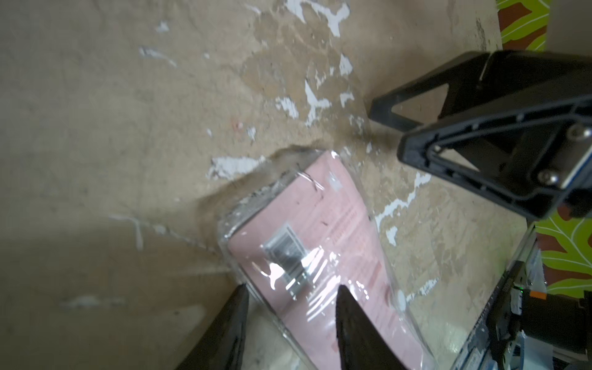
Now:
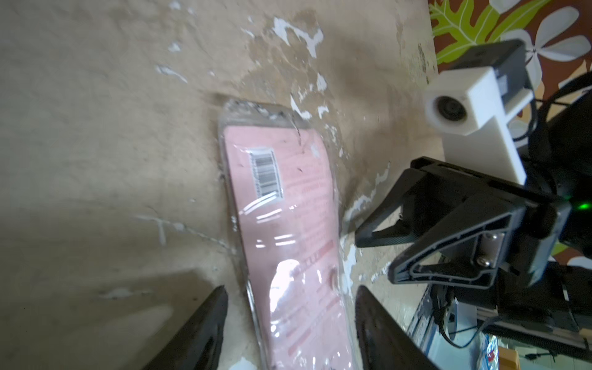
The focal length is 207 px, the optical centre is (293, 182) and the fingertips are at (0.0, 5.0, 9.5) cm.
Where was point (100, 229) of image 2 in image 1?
[65, 228]
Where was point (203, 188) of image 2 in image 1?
[190, 186]
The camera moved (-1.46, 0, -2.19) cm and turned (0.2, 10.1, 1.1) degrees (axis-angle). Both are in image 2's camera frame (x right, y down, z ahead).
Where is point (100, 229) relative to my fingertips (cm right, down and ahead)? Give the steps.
Match in image 1: (65, 228)
Lens distortion: small
Without the rotation = (65, 228) rotated by (-0.2, -10.1, -1.1) degrees = (-36, 247)
Disparity in x = -36 - 100 = -136 px
Pixels from centre = -36 - 293 = -329 px
Depth = (focal length * move right - pixels from centre * move ahead) / disparity = (207 * (-1.46) - (-329) * (-2.19)) / (-136) = (-302.22 - 720.51) / (-136) = -1022.73 / (-136) = 7.5 cm
Right of the camera = (x - centre x) * depth / focal length = (100 - 293) * 7.5 / 207 = -7.0 cm
Down from the camera = (y - centre y) * depth / focal length = (229 - 182) * 7.5 / 207 = 1.7 cm
From the fingertips = (right, down, depth) - fingertips = (-7.0, 1.7, 7.5) - (0.0, 5.0, 9.5) = (-7.0, -3.3, -2.0) cm
Between the fingers? no
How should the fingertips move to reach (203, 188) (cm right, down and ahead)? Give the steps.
Match in image 1: (190, 186)
Lens distortion: small
Without the rotation = (190, 186) rotated by (-0.2, -10.1, -1.1) degrees = (140, 190)
Disparity in x = 140 - 203 = -63 px
Pixels from centre = 140 - 293 = -153 px
Depth = (focal length * move right - pixels from centre * move ahead) / disparity = (207 * (-1.46) - (-153) * (-2.19)) / (-63) = (-302.22 - 335.07) / (-63) = -637.29 / (-63) = 10.1 cm
Right of the camera = (x - centre x) * depth / focal length = (203 - 293) * 10.1 / 207 = -4.4 cm
Down from the camera = (y - centre y) * depth / focal length = (188 - 182) * 10.1 / 207 = 0.3 cm
From the fingertips = (right, down, depth) - fingertips = (-4.4, 0.3, 10.1) - (0.0, 5.0, 9.5) = (-4.4, -4.7, 0.6) cm
Between the fingers? no
